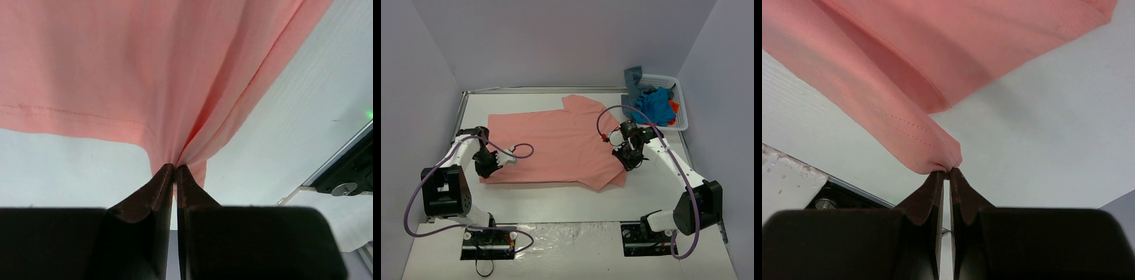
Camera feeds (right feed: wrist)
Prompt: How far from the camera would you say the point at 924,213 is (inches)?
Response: 2.9 inches

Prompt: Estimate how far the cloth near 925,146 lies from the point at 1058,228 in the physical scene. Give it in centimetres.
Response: 12.5 centimetres

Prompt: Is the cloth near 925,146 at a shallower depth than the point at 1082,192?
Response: yep

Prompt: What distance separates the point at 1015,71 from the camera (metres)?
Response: 0.217 metres

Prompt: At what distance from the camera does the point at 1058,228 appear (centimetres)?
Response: 3.2 centimetres

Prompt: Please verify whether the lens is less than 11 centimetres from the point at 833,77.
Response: nope

